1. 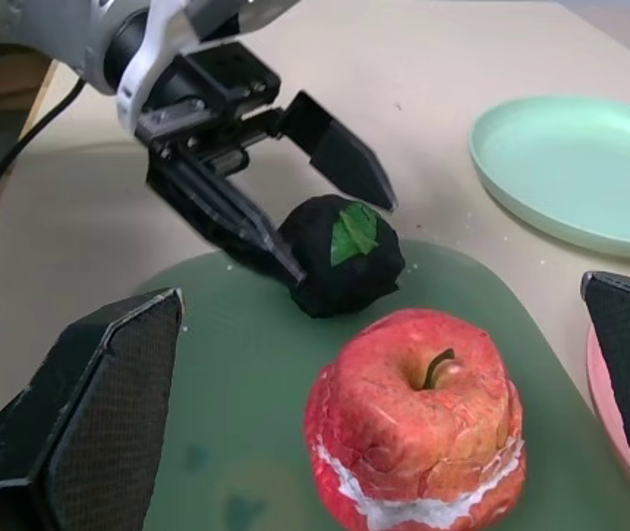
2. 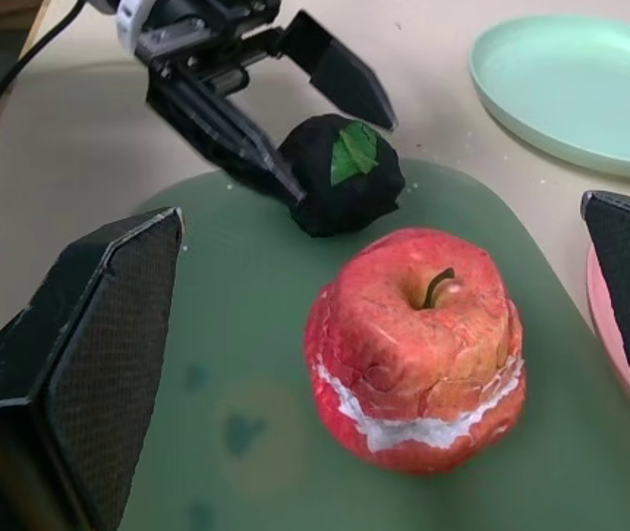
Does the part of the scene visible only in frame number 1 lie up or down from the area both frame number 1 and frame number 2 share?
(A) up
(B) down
(A) up
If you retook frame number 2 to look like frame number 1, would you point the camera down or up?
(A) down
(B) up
(B) up
